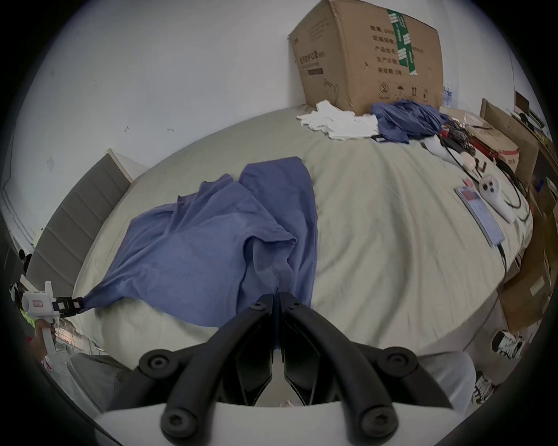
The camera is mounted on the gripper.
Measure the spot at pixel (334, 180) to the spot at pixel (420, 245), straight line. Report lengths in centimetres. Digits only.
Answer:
19.6
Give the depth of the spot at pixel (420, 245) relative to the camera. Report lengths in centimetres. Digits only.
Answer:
17.6
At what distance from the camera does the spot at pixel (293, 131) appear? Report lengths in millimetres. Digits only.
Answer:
541
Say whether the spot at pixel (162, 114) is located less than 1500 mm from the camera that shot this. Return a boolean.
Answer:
true
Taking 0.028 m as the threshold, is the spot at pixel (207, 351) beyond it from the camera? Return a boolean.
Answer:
true
